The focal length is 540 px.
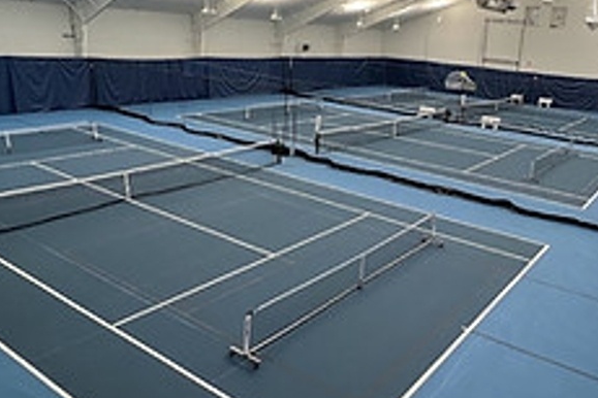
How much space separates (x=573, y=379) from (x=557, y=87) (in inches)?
1181

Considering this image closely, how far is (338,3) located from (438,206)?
857 inches

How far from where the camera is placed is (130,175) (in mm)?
15523

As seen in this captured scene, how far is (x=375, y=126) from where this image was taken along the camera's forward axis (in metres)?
23.0

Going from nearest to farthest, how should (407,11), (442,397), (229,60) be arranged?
1. (442,397)
2. (229,60)
3. (407,11)

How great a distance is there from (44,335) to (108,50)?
900 inches

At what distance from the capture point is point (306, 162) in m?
17.2

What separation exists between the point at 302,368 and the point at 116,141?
48.3 feet

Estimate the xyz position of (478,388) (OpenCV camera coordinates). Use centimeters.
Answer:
(226, 237, 650)

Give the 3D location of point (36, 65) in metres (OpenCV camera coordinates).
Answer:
(-10.32, -5.55, 24.68)

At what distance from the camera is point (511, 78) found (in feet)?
111

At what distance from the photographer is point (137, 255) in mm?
10603

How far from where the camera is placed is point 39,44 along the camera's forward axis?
26245 millimetres

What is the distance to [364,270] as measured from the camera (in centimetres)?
954

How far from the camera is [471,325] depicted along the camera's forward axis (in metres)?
7.86

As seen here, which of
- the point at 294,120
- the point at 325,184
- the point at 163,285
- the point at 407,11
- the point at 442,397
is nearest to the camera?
the point at 442,397

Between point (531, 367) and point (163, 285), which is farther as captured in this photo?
point (163, 285)

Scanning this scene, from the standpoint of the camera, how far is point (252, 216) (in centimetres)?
1262

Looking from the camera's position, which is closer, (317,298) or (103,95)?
(317,298)

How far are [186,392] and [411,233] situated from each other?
20.1ft

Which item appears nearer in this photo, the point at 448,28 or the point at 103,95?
the point at 103,95

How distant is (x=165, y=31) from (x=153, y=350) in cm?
2550

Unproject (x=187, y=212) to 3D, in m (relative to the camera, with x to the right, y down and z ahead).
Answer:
(-2.32, 0.28, 12.82)
